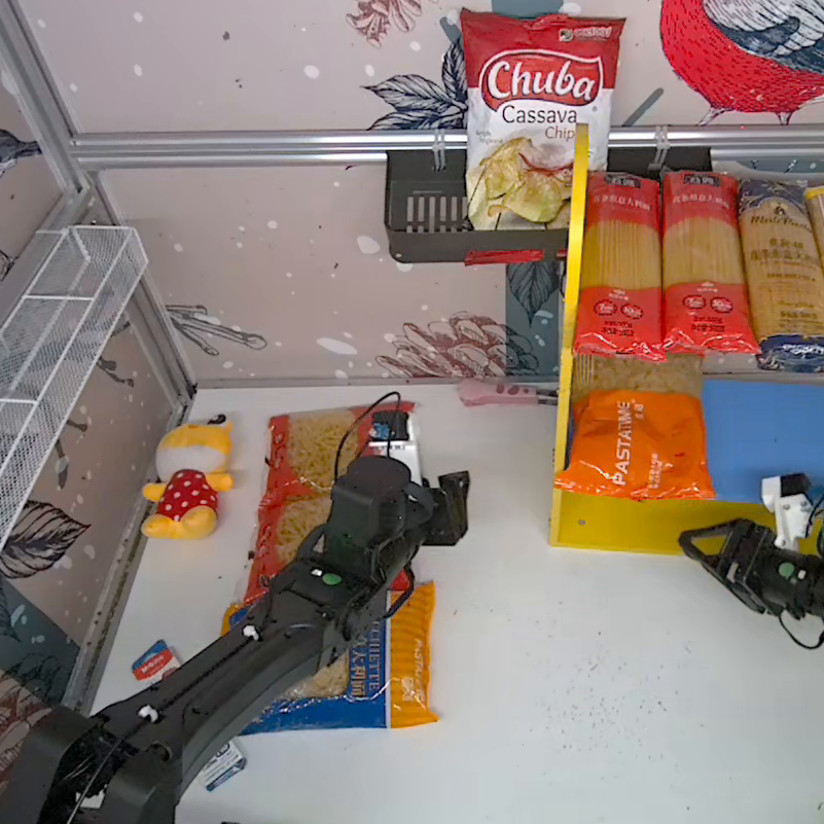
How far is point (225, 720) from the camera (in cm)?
49.8
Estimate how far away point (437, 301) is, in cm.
117.1
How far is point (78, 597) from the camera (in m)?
0.998
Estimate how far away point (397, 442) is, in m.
0.733
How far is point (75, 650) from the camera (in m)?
0.980
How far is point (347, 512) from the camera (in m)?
0.636
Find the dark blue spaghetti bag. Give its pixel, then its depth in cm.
(792, 306), 69.6 cm
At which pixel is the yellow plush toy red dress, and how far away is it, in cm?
(192, 459), 106.5 cm
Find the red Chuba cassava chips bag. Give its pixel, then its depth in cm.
(541, 90), 83.9 cm
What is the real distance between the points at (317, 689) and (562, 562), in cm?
36.3
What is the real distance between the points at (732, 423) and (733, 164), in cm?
34.9
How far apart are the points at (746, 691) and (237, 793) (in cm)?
60.3
